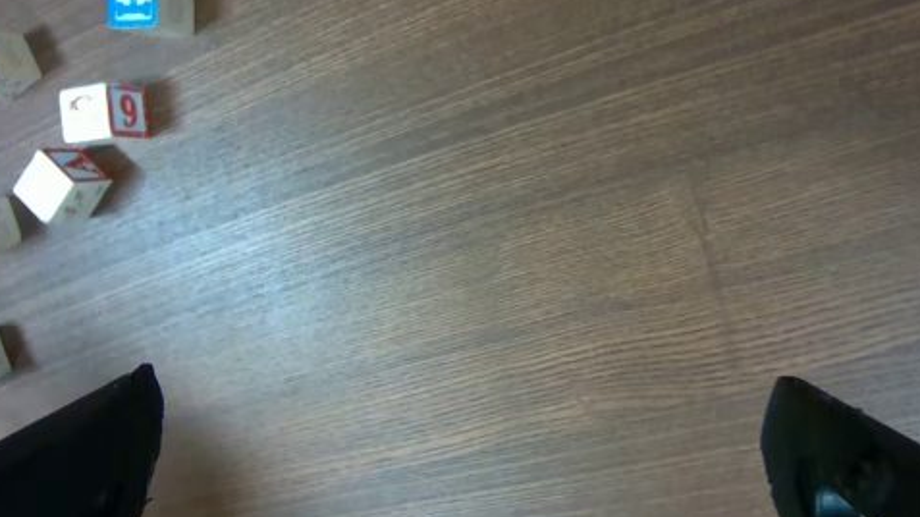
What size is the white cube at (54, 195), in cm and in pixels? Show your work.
True size ≈ 4.2 cm
Edges: (39, 219), (83, 153)
Size in pixels = √((83 - 39)² + (219 - 153)²) = 79 px
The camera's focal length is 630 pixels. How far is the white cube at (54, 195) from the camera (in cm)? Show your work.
Distance from the camera = focal length × true size / size in pixels = 630 × 4.2 / 79 = 33.5 cm
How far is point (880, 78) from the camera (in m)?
0.27
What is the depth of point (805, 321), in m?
0.28
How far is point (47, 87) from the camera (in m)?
0.37
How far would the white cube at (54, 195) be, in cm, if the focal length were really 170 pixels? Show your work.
Distance from the camera = focal length × true size / size in pixels = 170 × 4.2 / 79 = 9.0 cm
